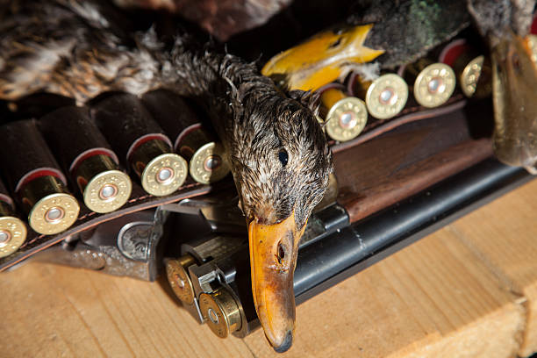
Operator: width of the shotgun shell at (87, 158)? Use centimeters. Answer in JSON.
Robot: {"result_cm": 2.2}
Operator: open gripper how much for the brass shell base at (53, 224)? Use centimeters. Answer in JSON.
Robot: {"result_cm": 2.2}
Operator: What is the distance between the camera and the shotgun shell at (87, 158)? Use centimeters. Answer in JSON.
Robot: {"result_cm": 32.2}
